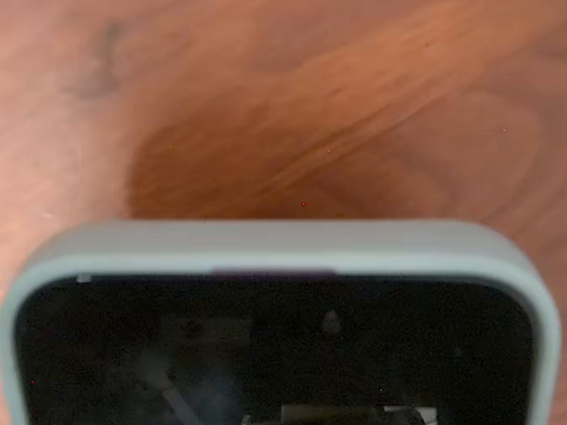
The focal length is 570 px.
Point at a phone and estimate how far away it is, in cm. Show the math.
Location: (281, 393)
Endpoints: (13, 422), (546, 422)
Span in pixels = 546 - 13 = 533 px
Real span ~ 7.4 cm
Distance = focal length * real span / span in pixels = 570 * 7.4 / 533 = 7.9 cm
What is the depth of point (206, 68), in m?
0.100
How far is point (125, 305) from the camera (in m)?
0.075
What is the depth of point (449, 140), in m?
0.104
